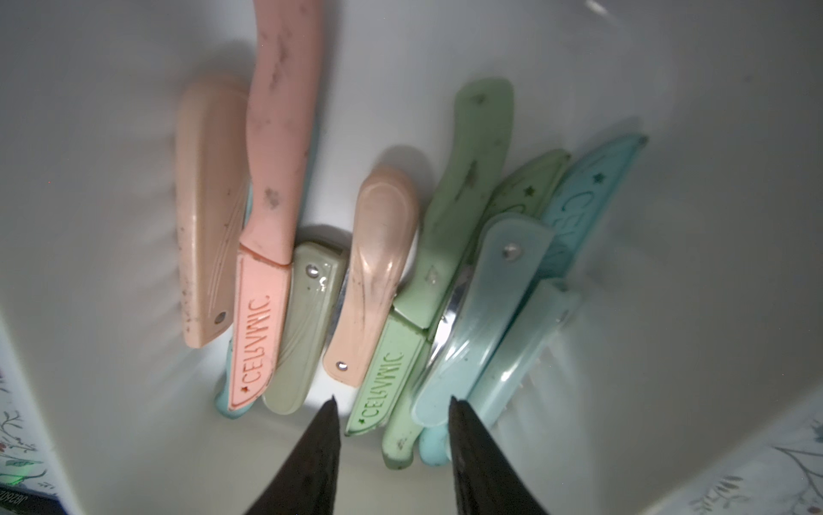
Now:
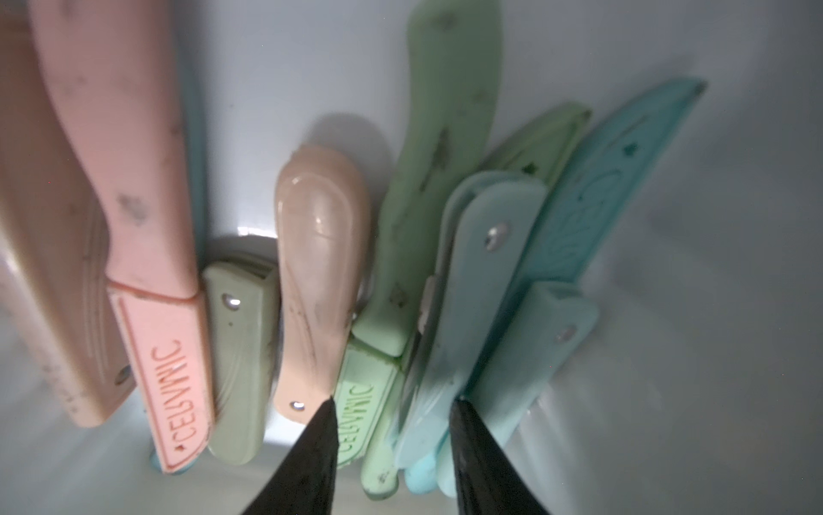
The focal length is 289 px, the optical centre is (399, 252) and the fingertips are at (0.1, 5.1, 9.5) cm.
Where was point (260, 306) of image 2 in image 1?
[333, 276]
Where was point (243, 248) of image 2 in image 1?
[320, 234]
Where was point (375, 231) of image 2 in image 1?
[421, 225]
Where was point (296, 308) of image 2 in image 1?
[358, 279]
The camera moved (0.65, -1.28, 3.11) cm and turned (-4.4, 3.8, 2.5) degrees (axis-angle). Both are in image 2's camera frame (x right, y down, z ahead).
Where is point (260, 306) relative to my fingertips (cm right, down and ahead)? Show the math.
Match in image 1: (333, 276)
Lens distortion: small
With the camera's turn undone = (333, 276) rotated by (4.4, -3.8, -2.5) degrees = (313, 257)
Parallax in x = 313 - 260 = 53 px
Pixels from centre = 313 - 399 = -86 px
Depth = (focal length * move right - pixels from centre * move ahead) / parallax = (289 * 0.65 - (-86) * 3.11) / 53 = (187.85 - (-267.46)) / 53 = 455.31 / 53 = 8.6 cm
Right of the camera = (x - centre x) * depth / focal length = (260 - 399) * 8.6 / 289 = -4.1 cm
Down from the camera = (y - centre y) * depth / focal length = (306 - 252) * 8.6 / 289 = 1.6 cm
Offset = (right, down, depth) - fingertips = (-4.1, 1.6, 8.6) - (0.1, 5.1, 9.5) = (-4.2, -3.5, -0.9) cm
Would closing now pinch that exact spot? no
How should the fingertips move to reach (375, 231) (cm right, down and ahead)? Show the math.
Match in image 1: (421, 225)
Lens distortion: small
With the camera's turn undone = (421, 225) rotated by (4.4, -3.8, -2.5) degrees = (400, 202)
Parallax in y = 202 - 231 = -29 px
Pixels from centre = 202 - 252 = -50 px
Depth = (focal length * move down - pixels from centre * move ahead) / parallax = (289 * (-1.28) - (-50) * 3.11) / (-29) = (-369.92 - (-155.5)) / (-29) = -214.42 / (-29) = 7.4 cm
Right of the camera = (x - centre x) * depth / focal length = (375 - 399) * 7.4 / 289 = -0.6 cm
Down from the camera = (y - centre y) * depth / focal length = (231 - 252) * 7.4 / 289 = -0.5 cm
Offset = (right, down, depth) - fingertips = (-0.6, -0.5, 7.4) - (0.1, 5.1, 9.5) = (-0.7, -5.6, -2.1) cm
Would closing now pinch that exact spot? no
